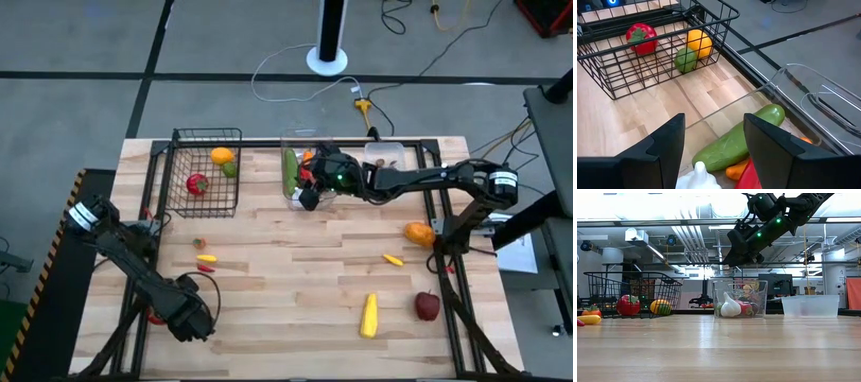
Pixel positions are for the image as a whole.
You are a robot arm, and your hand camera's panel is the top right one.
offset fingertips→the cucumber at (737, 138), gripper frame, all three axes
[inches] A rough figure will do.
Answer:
It's 1 in right, 3 in down and 4 in forward.
